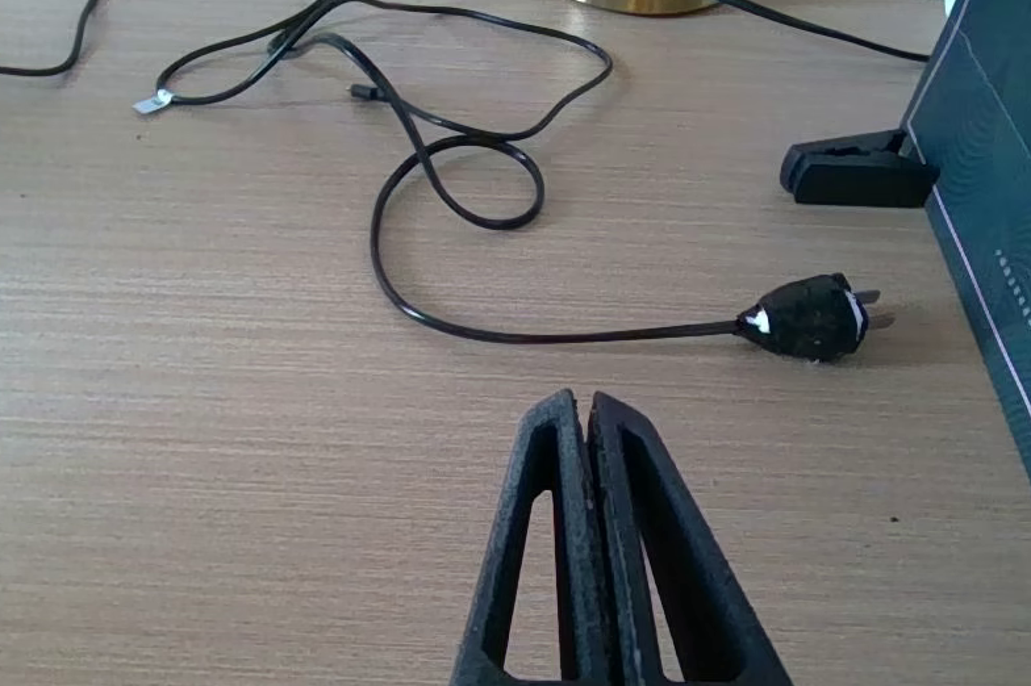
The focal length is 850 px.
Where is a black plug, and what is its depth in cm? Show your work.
Position in the image: (809, 320)
Opposite edges: (792, 282), (831, 360)
Apparent size = sqrt((831 - 792)^2 + (360 - 282)^2) = 87 px
Physical size ≈ 3.5 cm
Depth = focal length * physical size / apparent size = 850 * 3.5 / 87 = 34.2 cm
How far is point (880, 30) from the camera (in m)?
0.500
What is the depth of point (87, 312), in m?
0.345
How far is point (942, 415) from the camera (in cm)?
33.5
